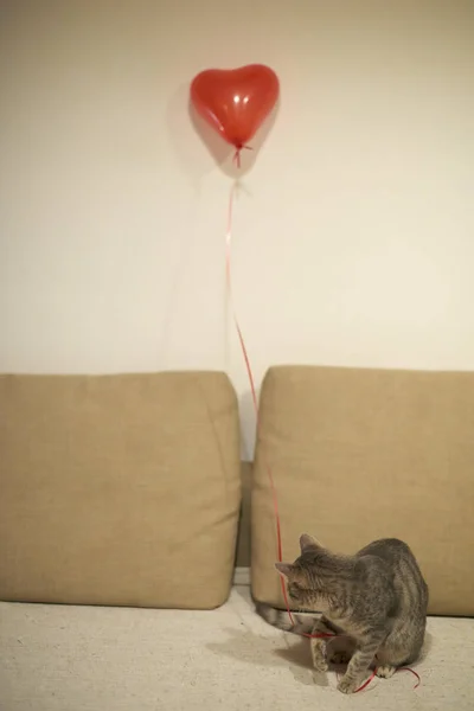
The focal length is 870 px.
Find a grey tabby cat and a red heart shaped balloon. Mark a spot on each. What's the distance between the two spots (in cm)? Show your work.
Grey tabby cat: at (358, 604), depth ~ 167.3 cm
Red heart shaped balloon: at (236, 100), depth ~ 203.7 cm
Difference across the image ~ 109.9 cm
Depth difference = 203.7 - 167.3 = 36.4 cm
Total distance = sqrt(difference across the image**2 + depth difference**2) = sqrt(109.9**2 + 36.4**2) = 115.8 cm
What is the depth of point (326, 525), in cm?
198.1
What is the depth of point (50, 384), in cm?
207.4
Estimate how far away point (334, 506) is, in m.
1.985
